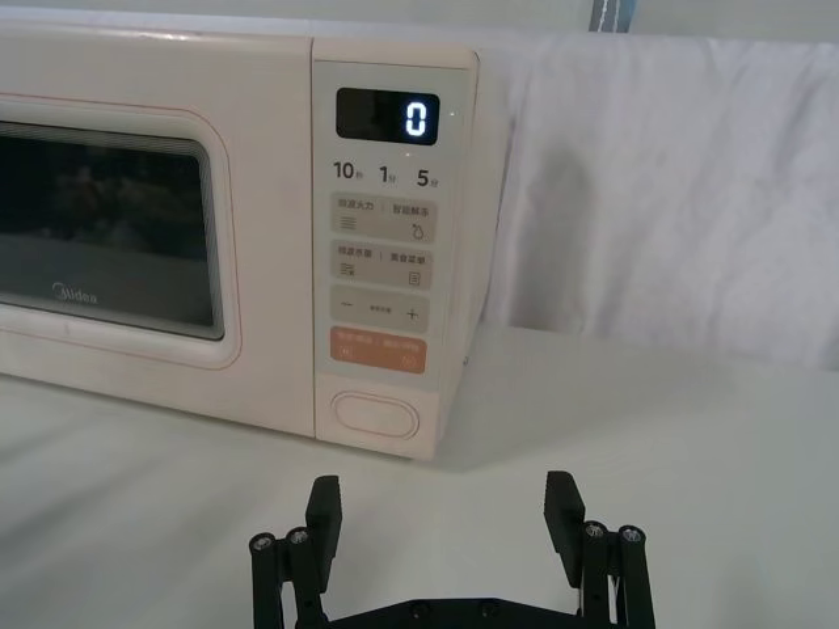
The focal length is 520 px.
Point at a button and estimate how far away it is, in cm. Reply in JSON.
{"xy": [376, 416], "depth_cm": 32.5}
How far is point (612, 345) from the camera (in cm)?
53.9
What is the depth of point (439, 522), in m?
0.30
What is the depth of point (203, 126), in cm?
27.5
